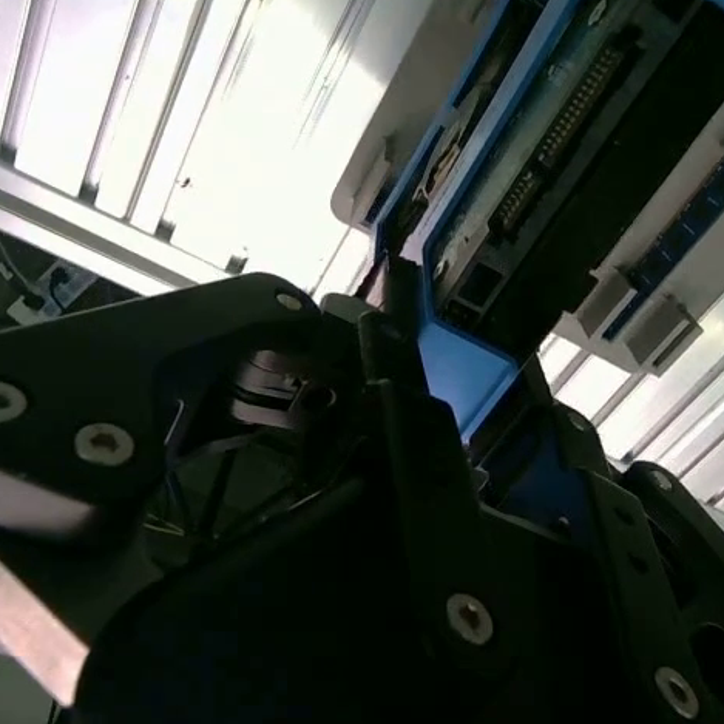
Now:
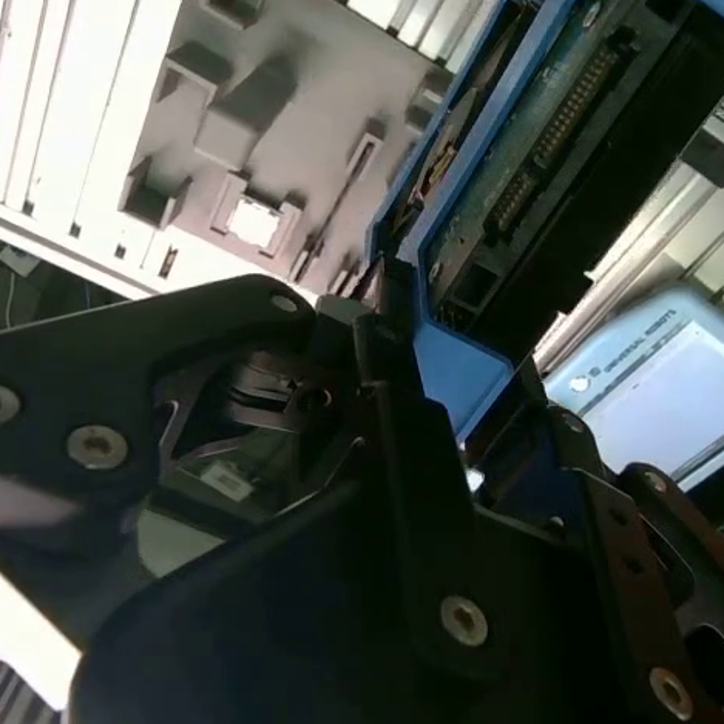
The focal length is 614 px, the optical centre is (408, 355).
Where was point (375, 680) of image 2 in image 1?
on the gripper
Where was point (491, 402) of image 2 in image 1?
moved
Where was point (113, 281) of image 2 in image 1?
hidden
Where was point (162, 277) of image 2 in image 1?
hidden
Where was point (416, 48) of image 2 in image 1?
out of view
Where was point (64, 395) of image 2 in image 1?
on the gripper
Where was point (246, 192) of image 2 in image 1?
hidden
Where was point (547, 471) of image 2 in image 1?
on the gripper
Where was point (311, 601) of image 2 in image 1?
on the gripper
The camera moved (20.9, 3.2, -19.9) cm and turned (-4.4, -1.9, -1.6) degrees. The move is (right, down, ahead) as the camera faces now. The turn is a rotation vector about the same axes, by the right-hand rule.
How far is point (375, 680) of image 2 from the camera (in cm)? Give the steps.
Match in image 1: it moves with the camera, so can't triangulate
Depth ~ 6.2 cm
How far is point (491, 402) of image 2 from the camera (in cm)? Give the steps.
Match in image 1: it moved, so can't triangulate
Depth ~ 13.3 cm
